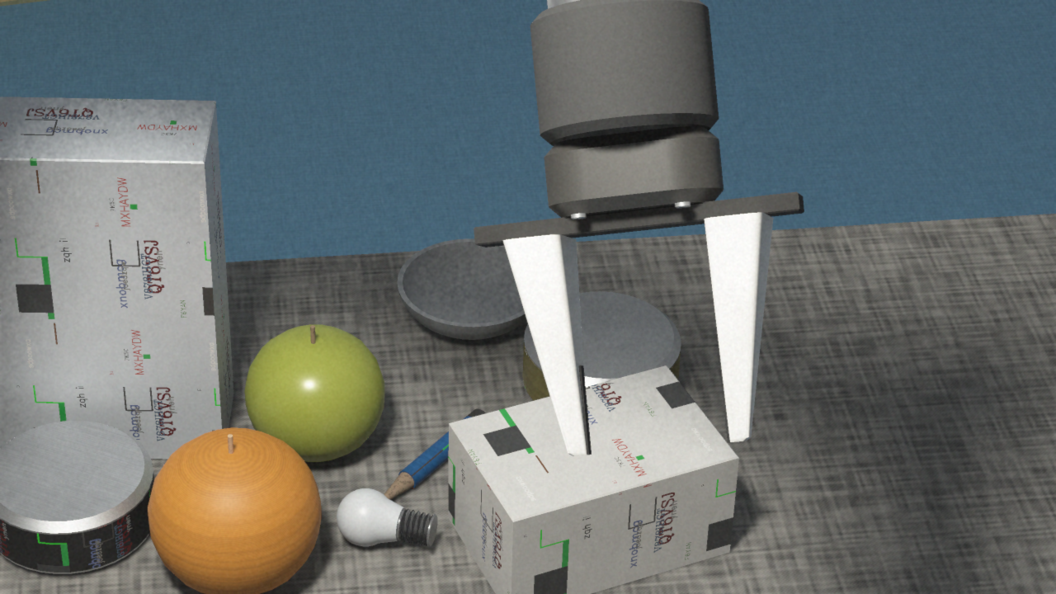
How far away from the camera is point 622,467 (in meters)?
1.191

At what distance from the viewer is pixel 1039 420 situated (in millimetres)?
1329

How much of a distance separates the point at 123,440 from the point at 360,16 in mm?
1779

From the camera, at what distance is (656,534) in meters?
1.206

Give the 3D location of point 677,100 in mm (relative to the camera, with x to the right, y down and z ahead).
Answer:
(47, -62, 773)

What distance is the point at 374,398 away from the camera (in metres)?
1.262

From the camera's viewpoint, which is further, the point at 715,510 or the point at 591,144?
the point at 715,510

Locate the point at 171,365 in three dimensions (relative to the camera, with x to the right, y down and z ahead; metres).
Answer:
(-0.181, 0.035, 1.247)

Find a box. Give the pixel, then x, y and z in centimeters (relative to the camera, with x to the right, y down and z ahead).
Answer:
[596, 501], at (3.3, 9.8, 117.4)

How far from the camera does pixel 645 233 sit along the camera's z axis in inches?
103.26

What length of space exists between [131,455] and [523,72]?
169.2cm

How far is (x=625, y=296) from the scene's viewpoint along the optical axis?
135.1cm

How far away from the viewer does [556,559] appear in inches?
46.70

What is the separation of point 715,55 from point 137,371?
5.750ft

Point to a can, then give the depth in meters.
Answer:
(73, 497), 1.208 meters

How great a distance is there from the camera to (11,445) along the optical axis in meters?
1.237

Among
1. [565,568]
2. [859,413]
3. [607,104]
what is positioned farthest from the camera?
[859,413]

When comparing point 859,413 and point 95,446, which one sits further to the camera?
point 859,413

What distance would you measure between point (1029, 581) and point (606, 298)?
279 mm
